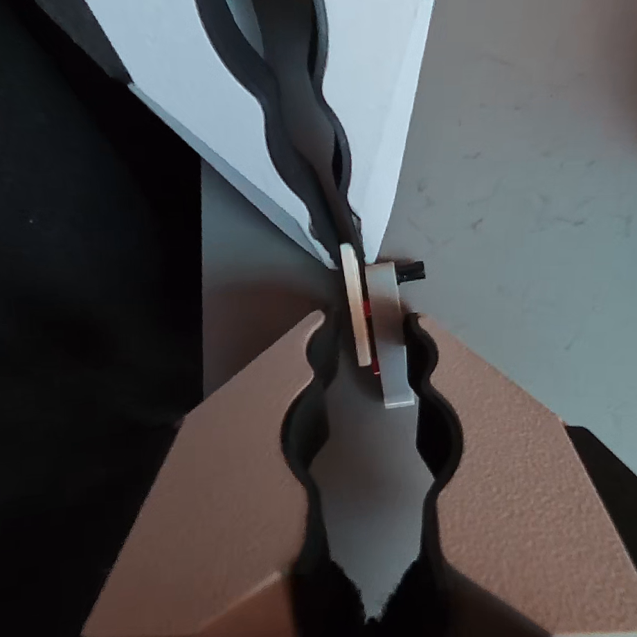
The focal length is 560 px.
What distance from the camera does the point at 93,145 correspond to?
0.164 metres

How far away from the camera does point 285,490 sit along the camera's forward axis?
81 millimetres

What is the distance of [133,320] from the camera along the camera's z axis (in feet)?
0.567

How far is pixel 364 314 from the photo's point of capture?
14.9 cm

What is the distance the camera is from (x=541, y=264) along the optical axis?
150 mm

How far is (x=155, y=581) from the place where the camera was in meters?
0.069

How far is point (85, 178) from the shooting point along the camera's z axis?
16.2cm

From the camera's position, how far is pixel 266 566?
0.069 metres
